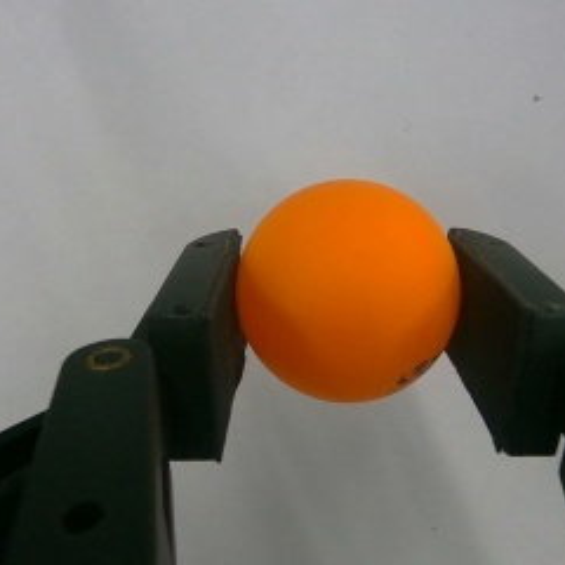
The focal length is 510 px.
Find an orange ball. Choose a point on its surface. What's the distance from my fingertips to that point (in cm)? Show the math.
Where the fingertips would meet: pixel (348, 312), depth ≈ 11.2 cm
Orange ball: pixel (347, 281), depth ≈ 8.8 cm
Ahead = object depth - fingertip depth = 8.8 - 11.2 = -2.4 cm
Right of the fingertips ≈ -0.2 cm
Down from the fingertips ≈ -0.7 cm
Straight-line distance = √(ahead² + right² + down²) = √((-2.4)² + (-0.2)² + (-0.7)²) = 2.5 cm
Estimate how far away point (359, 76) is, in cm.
19.1
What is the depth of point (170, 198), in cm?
19.4
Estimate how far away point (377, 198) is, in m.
0.096
